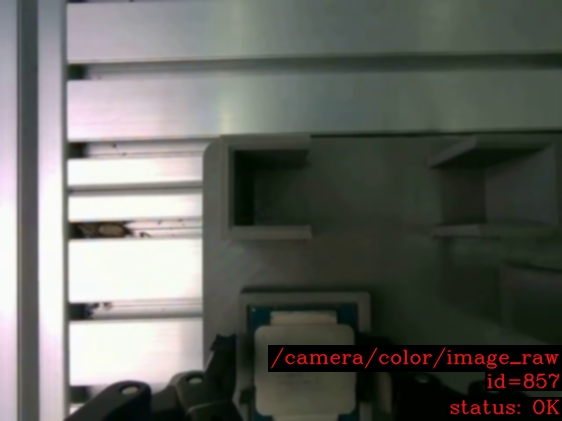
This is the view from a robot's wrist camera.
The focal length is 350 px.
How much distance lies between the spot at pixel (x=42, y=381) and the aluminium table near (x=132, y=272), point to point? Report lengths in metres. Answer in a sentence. The spot at pixel (x=42, y=381) and the aluminium table near (x=132, y=272) sit about 0.069 m from each other.
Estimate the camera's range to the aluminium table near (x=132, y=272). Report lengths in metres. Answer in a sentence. Measured from the camera, the aluminium table near (x=132, y=272) is 0.169 m away.
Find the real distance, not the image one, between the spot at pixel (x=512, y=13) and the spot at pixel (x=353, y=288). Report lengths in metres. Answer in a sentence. The distance from the spot at pixel (x=512, y=13) to the spot at pixel (x=353, y=288) is 0.161 m.
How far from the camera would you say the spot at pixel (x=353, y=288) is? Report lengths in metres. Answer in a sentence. The estimated depth of the spot at pixel (x=353, y=288) from the camera is 0.163 m.
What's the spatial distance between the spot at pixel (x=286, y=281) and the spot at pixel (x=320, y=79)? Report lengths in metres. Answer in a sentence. The segment joining the spot at pixel (x=286, y=281) and the spot at pixel (x=320, y=79) has a length of 0.101 m.
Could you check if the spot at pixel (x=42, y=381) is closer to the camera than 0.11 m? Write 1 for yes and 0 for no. 0
